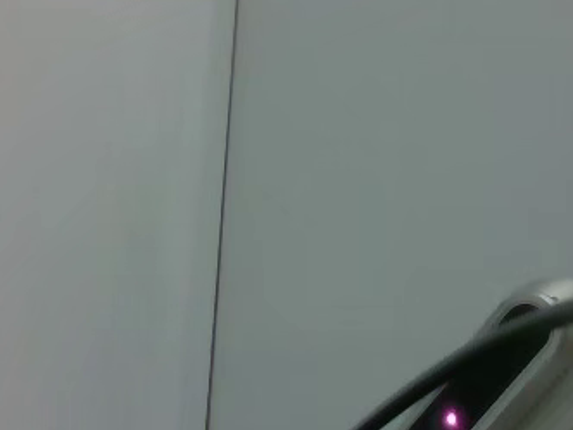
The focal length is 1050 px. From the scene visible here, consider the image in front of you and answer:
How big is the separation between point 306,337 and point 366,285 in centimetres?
6.5

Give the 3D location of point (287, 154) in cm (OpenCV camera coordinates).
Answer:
(0.1, -5.1, 89.9)

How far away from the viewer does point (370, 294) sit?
33.11 inches

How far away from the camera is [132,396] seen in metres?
0.742

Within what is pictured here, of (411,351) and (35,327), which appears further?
(411,351)

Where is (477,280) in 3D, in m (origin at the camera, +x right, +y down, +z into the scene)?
(0.148, 0.051, 0.812)

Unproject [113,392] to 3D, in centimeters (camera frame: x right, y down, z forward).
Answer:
(-11.9, 12.2, 71.7)

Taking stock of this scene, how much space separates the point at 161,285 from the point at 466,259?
0.238m

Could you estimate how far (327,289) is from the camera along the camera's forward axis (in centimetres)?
85.6

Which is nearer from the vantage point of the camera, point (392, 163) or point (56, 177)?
point (56, 177)

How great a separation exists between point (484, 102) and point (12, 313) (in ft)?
1.372

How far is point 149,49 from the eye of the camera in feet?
2.593

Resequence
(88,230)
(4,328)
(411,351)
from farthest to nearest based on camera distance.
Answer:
(411,351) > (88,230) > (4,328)

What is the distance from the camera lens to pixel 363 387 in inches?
32.45

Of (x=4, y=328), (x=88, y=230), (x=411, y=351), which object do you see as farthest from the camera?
(x=411, y=351)

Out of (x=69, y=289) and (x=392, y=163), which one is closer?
(x=69, y=289)

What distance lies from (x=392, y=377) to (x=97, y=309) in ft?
0.811

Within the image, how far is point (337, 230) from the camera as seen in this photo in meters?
0.865

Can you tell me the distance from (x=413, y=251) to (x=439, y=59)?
0.530 feet

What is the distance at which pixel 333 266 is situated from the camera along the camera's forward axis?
0.859 meters

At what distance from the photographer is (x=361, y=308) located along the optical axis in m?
0.841

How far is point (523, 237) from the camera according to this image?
2.646 ft

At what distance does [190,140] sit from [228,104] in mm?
84
